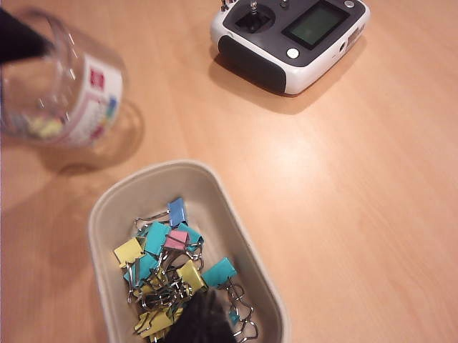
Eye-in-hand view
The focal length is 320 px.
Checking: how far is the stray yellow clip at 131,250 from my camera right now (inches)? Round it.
10
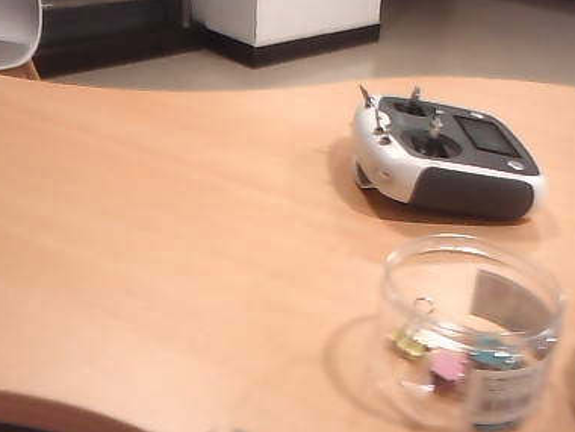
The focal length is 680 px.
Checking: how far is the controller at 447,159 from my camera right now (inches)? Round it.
22
